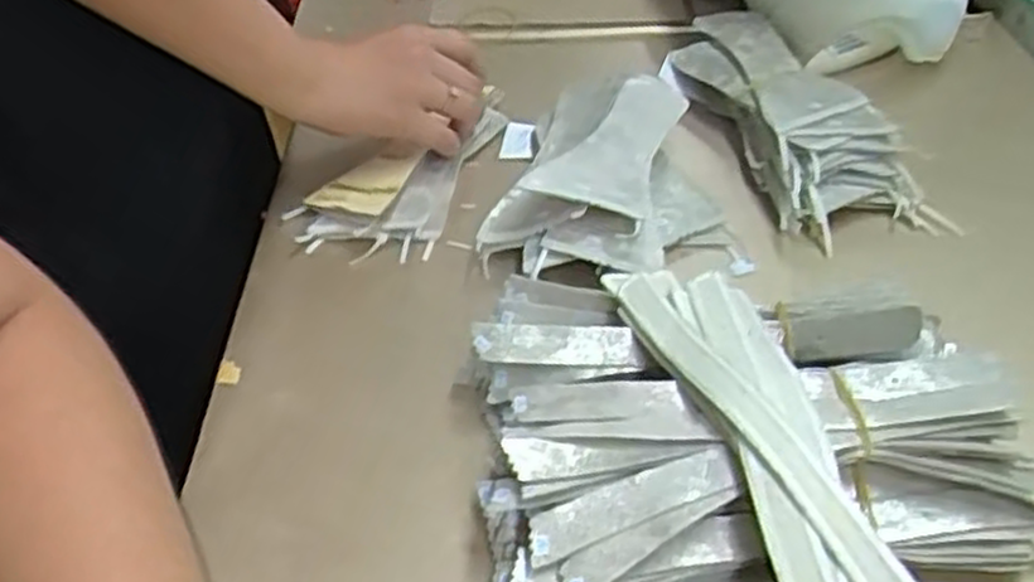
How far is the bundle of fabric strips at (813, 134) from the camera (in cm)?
62.0
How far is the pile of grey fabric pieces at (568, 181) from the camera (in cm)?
58.5
